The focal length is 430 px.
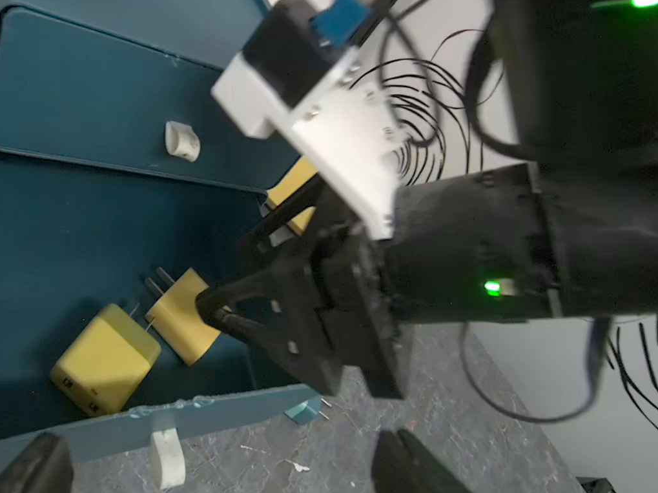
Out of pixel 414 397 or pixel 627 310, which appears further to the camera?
pixel 414 397

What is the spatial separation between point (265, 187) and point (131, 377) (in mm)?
142

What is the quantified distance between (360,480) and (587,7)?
15.52 inches

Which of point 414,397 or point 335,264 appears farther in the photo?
point 414,397

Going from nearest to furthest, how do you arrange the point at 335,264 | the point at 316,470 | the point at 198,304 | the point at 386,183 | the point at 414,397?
the point at 335,264
the point at 386,183
the point at 198,304
the point at 316,470
the point at 414,397

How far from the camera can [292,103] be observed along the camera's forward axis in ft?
0.55

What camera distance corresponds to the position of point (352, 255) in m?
0.17

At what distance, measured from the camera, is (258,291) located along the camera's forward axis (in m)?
0.19

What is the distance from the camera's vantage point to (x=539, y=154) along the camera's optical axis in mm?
155

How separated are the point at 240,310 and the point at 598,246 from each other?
6.20 inches

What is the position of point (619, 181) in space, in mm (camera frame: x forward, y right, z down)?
(161, 87, -21)

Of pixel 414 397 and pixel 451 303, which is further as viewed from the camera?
pixel 414 397

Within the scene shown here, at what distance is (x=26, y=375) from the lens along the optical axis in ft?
0.68

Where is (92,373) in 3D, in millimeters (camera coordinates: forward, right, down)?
(209, -122, 63)

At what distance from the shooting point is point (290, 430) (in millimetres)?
400

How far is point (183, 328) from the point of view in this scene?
0.26 metres

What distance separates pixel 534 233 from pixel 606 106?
47 millimetres

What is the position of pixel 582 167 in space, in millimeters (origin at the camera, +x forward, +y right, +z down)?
(154, 74, -24)

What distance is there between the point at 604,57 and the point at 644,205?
51 millimetres

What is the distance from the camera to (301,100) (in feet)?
0.54

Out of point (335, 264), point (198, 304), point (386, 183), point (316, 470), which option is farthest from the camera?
point (316, 470)

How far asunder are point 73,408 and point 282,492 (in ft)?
0.65

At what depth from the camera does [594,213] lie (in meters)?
0.16
